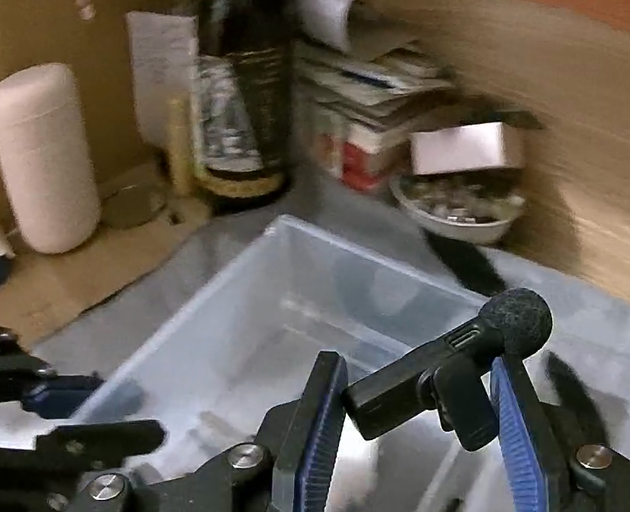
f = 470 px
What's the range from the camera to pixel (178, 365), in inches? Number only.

8.9

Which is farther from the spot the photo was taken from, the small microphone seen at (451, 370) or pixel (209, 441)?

pixel (209, 441)

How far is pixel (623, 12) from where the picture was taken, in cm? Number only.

25.8

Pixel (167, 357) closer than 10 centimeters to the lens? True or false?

false

